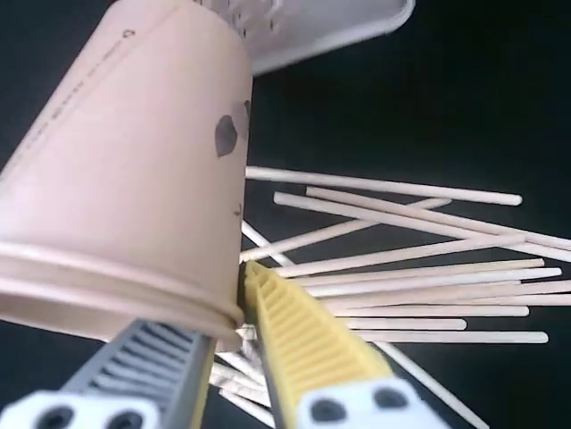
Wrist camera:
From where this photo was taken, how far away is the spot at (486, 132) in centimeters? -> Approximately 24.0 centimeters
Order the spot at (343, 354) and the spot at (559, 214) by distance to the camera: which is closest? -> The spot at (343, 354)
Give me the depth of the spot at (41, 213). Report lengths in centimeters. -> Approximately 8.7 centimeters
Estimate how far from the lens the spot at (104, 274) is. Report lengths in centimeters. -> Approximately 8.0 centimeters
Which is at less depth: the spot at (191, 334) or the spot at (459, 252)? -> The spot at (191, 334)
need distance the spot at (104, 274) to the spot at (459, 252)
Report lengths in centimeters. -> Approximately 20.2 centimeters
